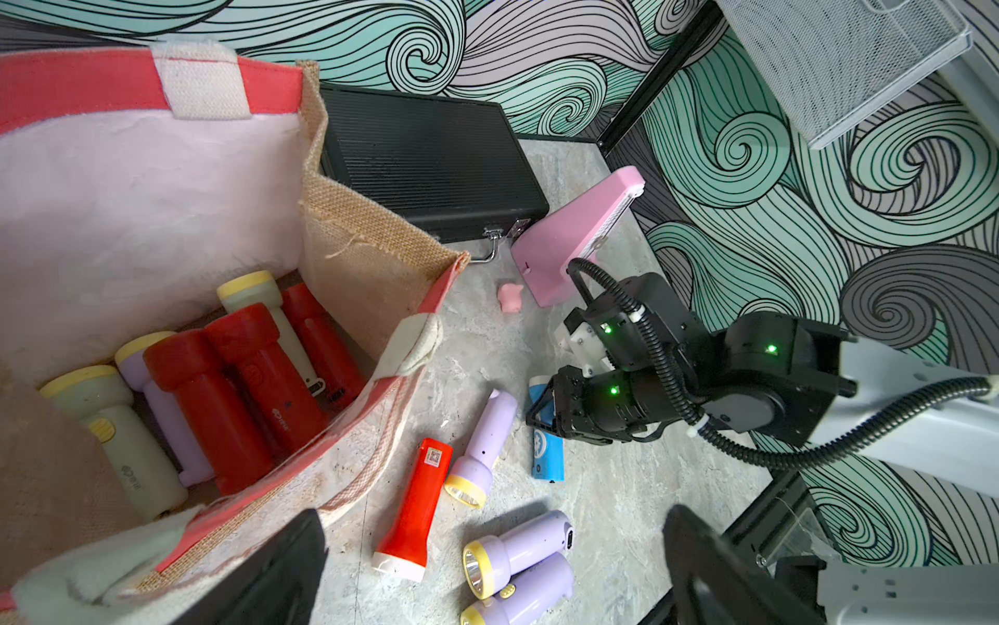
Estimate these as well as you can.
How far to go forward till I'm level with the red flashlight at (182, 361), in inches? 6.3 inches
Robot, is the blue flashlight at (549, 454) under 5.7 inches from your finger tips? Nope
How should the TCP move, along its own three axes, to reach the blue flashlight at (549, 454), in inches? Right: 2.7 inches, down: 9.3 inches, forward: 9.6 inches
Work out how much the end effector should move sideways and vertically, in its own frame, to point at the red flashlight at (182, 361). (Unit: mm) Left: 234 millimeters, down: 57 millimeters
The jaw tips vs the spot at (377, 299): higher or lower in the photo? Lower
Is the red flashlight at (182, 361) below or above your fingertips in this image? Above
